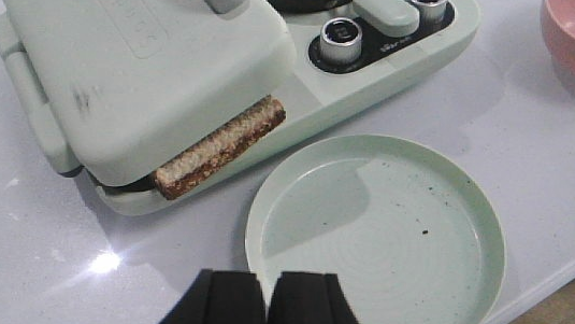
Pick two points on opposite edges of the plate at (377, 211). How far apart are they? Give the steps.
Real span ~ 18.4 cm
Edge pixels: (265, 179), (495, 302)
Apparent span = sqrt((495 - 265)**2 + (302 - 179)**2) = 261 px
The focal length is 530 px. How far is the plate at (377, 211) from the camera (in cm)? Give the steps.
Depth = focal length * real span / apparent span = 530 * 18.4 / 261 = 37.4 cm
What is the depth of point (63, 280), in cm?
40.3
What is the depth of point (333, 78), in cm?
41.6
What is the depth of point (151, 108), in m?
0.339
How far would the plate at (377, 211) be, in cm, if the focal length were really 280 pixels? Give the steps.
Depth = focal length * real span / apparent span = 280 * 18.4 / 261 = 19.7 cm
